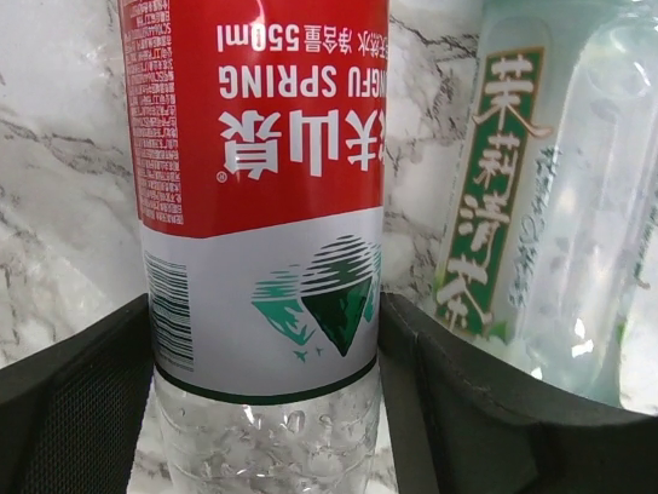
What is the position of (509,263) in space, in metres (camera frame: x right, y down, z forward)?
(0.050, 0.005, 0.151)

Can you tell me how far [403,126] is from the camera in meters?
0.190

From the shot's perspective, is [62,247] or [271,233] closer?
[271,233]

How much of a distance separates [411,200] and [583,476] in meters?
0.148

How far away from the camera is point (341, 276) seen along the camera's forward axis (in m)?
0.115

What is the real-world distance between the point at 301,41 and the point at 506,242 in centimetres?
8.6

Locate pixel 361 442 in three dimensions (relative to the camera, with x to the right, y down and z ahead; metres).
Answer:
(0.008, 0.051, 0.139)

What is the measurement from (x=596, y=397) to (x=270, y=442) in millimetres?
97

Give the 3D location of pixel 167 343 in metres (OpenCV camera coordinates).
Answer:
(-0.037, 0.022, 0.119)

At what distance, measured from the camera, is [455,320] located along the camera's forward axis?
0.540ft

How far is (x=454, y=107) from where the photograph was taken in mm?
193

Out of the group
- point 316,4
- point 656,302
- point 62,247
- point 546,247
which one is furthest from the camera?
point 656,302

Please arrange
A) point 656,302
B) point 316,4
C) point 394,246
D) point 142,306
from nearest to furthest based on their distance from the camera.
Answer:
point 316,4 < point 142,306 < point 394,246 < point 656,302

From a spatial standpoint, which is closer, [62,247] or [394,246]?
[62,247]

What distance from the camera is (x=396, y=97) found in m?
0.187

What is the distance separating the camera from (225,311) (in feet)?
0.359

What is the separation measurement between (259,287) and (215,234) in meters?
0.014

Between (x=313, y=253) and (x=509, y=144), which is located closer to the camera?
(x=313, y=253)

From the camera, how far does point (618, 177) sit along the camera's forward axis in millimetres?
143

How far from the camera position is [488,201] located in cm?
15.8

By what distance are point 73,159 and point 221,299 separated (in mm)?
91

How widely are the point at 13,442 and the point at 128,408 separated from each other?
0.051 m

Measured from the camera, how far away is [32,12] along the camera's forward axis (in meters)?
0.153
